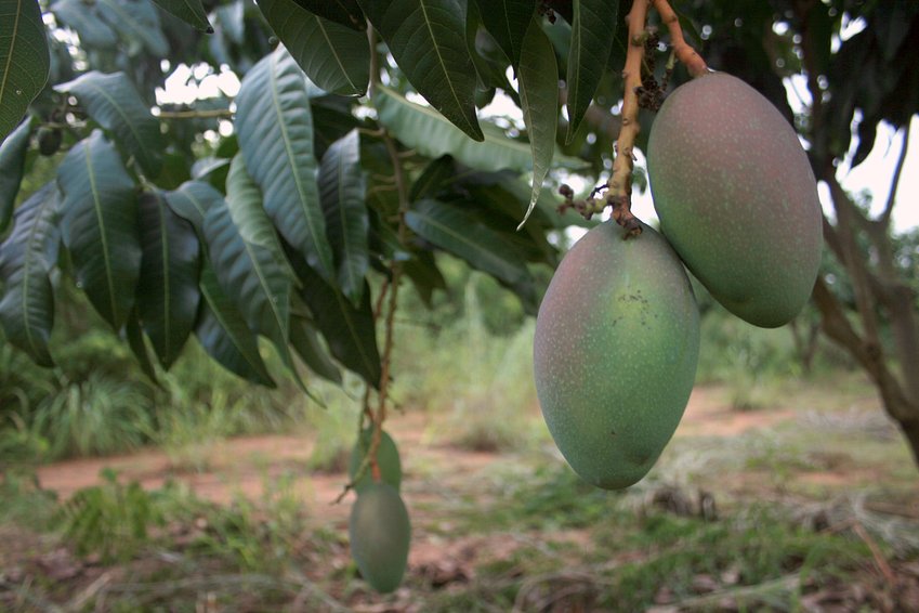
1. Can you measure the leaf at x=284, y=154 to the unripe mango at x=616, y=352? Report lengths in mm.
387
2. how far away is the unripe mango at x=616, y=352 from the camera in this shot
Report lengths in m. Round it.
0.55
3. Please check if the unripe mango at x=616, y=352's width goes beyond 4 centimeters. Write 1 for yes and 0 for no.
1
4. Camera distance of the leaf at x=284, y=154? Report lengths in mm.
860
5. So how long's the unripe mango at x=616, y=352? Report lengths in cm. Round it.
12
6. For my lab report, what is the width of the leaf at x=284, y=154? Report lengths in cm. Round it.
5
